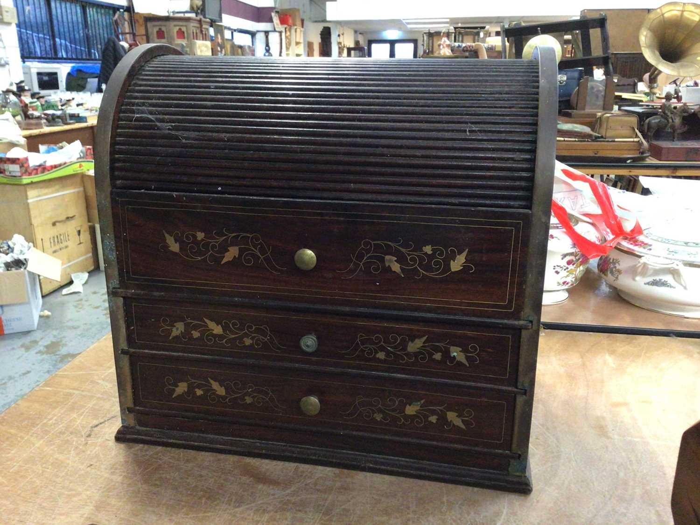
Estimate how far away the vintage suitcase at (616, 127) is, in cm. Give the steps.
Edge pixels: (593, 128), (638, 128)
True size ≈ 21.5 cm
Size in the image = 638 - 593 = 45 px
Focal length ≈ 570 px
Depth = focal length · true size / size in the image = 570 · 21.5 / 45 = 272.3 cm
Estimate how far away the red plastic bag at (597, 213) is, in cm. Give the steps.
Edge pixels: (555, 163), (616, 244)
True size ≈ 24.2 cm
Size in the image = √((616 - 555)² + (244 - 163)²) = 101 px
Depth = focal length · true size / size in the image = 570 · 24.2 / 101 = 136.6 cm
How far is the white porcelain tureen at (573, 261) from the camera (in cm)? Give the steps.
Edge pixels: (571, 218), (562, 302)
True size ≈ 20.7 cm
Size in the image = √((571 - 562)² + (302 - 218)²) = 84 px
Depth = focal length · true size / size in the image = 570 · 20.7 / 84 = 140.5 cm
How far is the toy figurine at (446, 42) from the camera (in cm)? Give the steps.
Edge pixels: (443, 31), (446, 55)
True size ≈ 27.9 cm
Size in the image = √((446 - 443)² + (55 - 31)²) = 24 px
Depth = focal length · true size / size in the image = 570 · 27.9 / 24 = 662.6 cm
